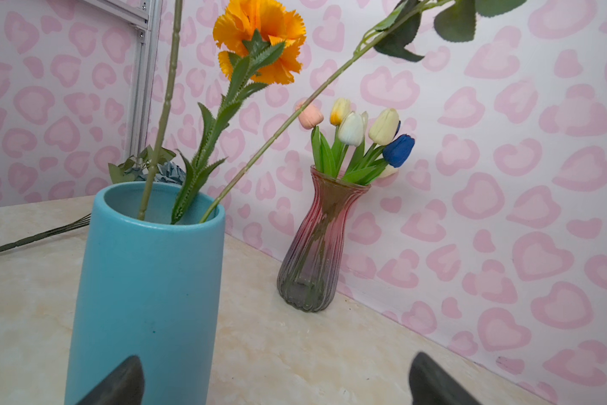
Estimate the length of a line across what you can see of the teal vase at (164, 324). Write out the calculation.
True span ≈ 7.9 cm
Endpoints: (75, 312), (215, 331)
Span in the image = sqrt((215 - 75)^2 + (331 - 312)^2) = 141 px
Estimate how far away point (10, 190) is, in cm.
59.9
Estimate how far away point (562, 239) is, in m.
0.434
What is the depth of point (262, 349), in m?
0.380
